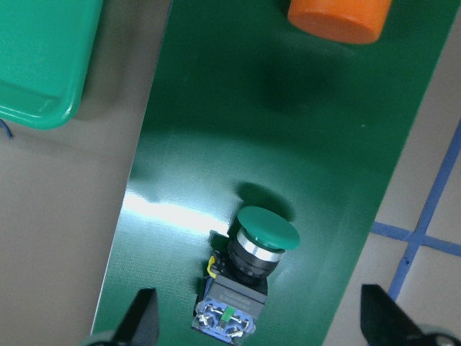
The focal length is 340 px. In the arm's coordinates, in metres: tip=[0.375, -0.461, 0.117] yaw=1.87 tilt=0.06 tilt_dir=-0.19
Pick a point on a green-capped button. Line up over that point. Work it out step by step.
Green-capped button: pixel (268, 228)
Going straight down, the gripper lands at: (254, 270)
Offset right in the picture ≈ 0.008 m
Offset up in the picture ≈ 0.023 m
Picture right, in the arm's axes = (cos(yaw), sin(yaw)) = (cos(1.87), sin(1.87)) = (-0.295, 0.956)
Picture up, in the arm's axes = (-sin(yaw), cos(yaw)) = (-0.956, -0.295)
Move = offset right × picture right + offset up × picture up = 0.008 × (-0.295, 0.956) + 0.023 × (-0.956, -0.295) = (-0.024, 0.001) m
Goal = tip + move = (0.375, -0.461) + (-0.024, 0.001) = (0.351, -0.460) m
Length of the move = √((-0.024)² + 0.001²) = 0.024 m
Lined up to begin with (within 0.02 m)? 0.024 ≥ 0.02, so no
